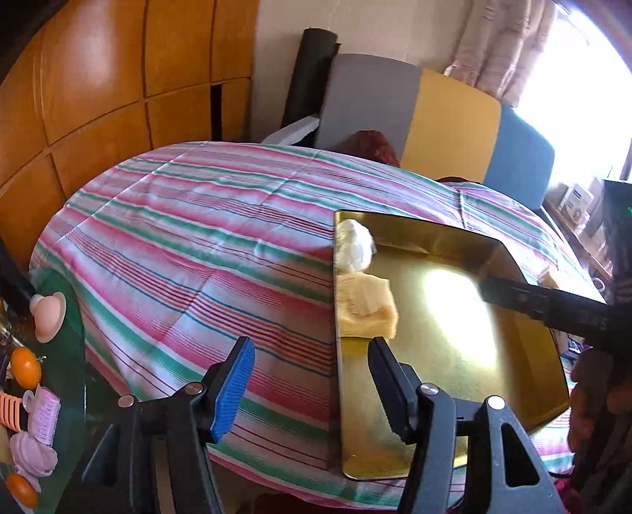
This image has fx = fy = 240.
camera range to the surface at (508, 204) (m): 0.457
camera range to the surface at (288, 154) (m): 0.509
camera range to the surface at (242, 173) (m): 0.439
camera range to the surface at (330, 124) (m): 0.885
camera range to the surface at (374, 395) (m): 0.189
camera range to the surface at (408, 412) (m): 0.068
